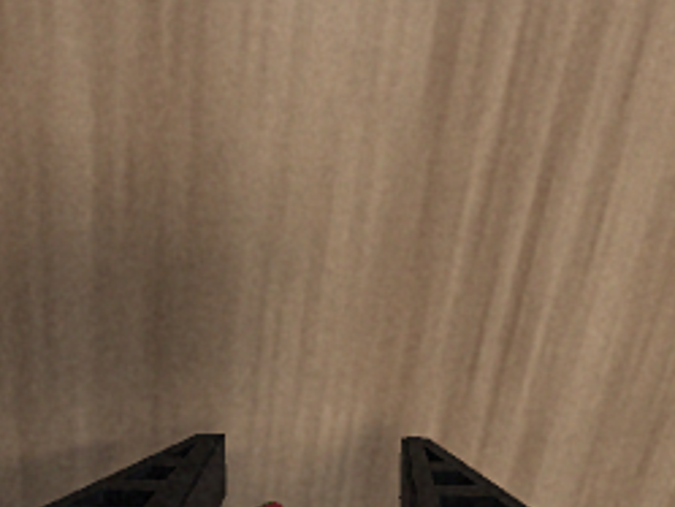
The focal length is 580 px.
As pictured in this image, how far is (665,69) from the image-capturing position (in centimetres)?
12.3

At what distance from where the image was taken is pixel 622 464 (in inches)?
6.32

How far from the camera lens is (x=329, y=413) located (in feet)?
0.462

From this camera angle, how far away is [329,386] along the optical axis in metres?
0.138

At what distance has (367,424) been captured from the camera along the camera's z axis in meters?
0.143

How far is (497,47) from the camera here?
0.384ft

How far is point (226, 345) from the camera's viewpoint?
131 mm

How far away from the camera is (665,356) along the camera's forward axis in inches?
5.89

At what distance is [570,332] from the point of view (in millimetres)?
143

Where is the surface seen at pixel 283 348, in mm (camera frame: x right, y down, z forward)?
(-12, 22, 133)
